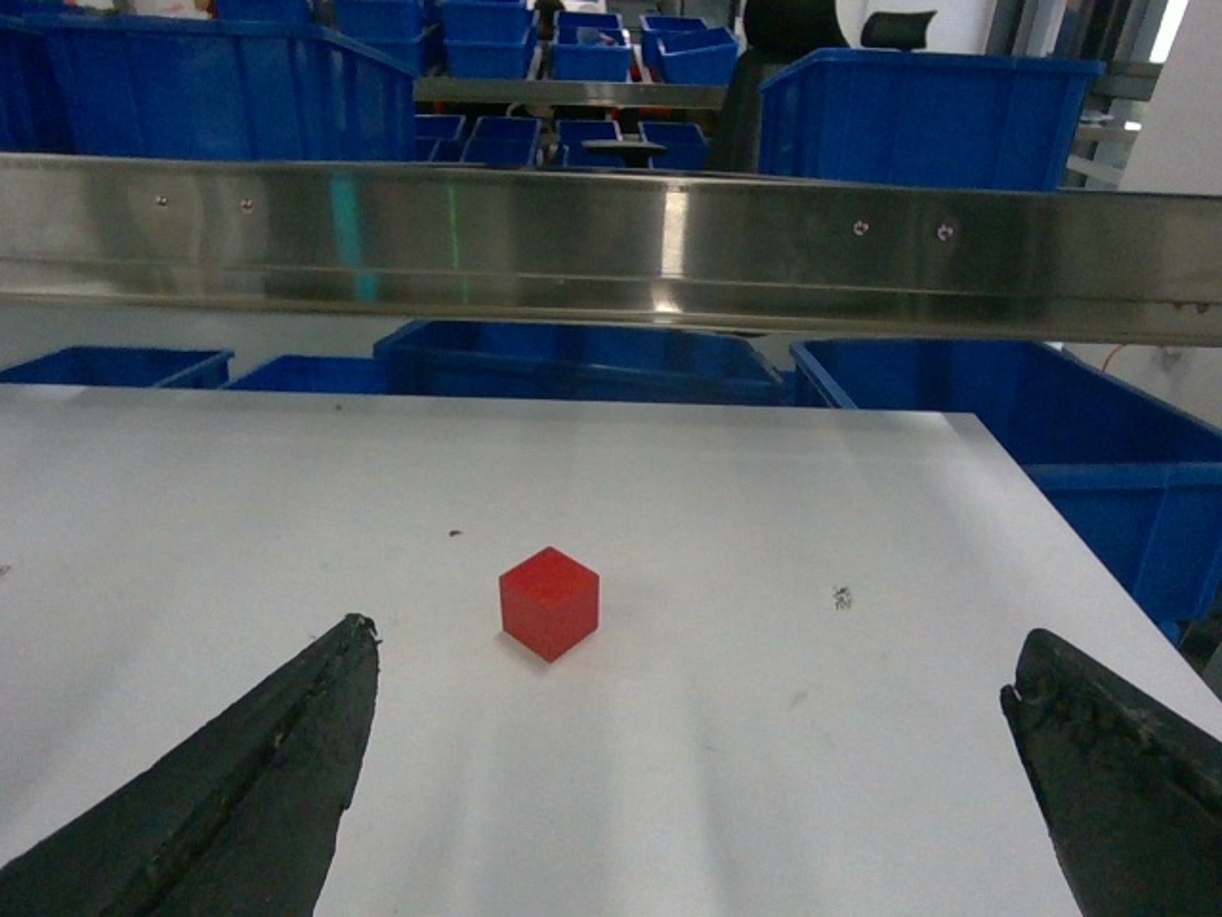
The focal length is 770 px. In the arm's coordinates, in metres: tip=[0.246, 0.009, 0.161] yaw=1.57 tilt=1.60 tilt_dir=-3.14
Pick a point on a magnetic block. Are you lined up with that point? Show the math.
Magnetic block: at (550, 602)
Where the gripper would land, going straight down: below the picture
Gap right in the picture ≈ -0.043 m
Gap up in the picture ≈ 0.206 m
Picture right, in the arm's axes = (cos(yaw), sin(yaw)) = (cos(1.57), sin(1.57)) = (0.001, 1.000)
Picture up, in the arm's axes = (-sin(yaw), cos(yaw)) = (-1.000, 0.001)
Move = gap right * picture right + gap up * picture up = -0.043 * (0.001, 1.000) + 0.206 * (-1.000, 0.001) = (-0.206, -0.043) m
New position = tip + move = (0.246, 0.009) + (-0.206, -0.043) = (0.040, -0.034) m
Length of the move = sqrt((-0.206)^2 + (-0.043)^2) = 0.210 m
Lined up (within 0.02 m)? 0.210 >= 0.02, so no
